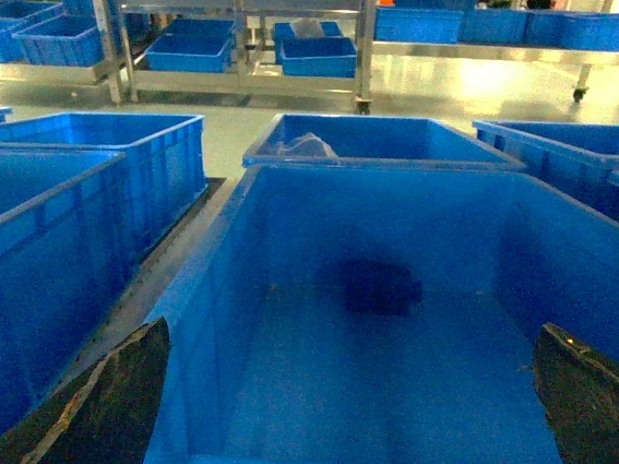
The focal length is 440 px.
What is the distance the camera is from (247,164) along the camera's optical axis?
1.763 ft

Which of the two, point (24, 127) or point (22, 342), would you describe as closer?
point (22, 342)

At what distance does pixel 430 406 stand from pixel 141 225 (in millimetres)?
471

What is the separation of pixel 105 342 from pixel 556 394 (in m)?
0.464

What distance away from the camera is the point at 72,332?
432 millimetres

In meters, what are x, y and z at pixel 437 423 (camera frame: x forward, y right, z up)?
(0.369, 0.109, -0.164)

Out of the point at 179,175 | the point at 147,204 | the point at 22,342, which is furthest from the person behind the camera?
the point at 179,175

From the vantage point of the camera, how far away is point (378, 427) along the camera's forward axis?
36.6 cm

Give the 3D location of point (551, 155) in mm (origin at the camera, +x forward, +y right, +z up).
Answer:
(658, 364, 115)

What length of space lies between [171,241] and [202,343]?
48.3 cm

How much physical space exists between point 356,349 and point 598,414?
0.385 meters

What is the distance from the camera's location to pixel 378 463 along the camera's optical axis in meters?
0.335

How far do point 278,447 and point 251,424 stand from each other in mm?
32

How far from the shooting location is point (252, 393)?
1.288 ft

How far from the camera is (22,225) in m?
0.349

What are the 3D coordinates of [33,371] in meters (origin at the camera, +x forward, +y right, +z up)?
(0.366, -0.233, -0.118)

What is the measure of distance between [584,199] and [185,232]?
0.608m

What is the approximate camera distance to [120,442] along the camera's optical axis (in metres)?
0.079

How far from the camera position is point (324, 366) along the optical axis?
0.430m

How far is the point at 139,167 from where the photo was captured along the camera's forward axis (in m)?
0.634

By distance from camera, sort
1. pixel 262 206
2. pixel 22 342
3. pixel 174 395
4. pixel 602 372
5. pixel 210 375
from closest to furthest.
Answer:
pixel 602 372 < pixel 174 395 < pixel 210 375 < pixel 22 342 < pixel 262 206

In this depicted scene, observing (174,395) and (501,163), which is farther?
(501,163)
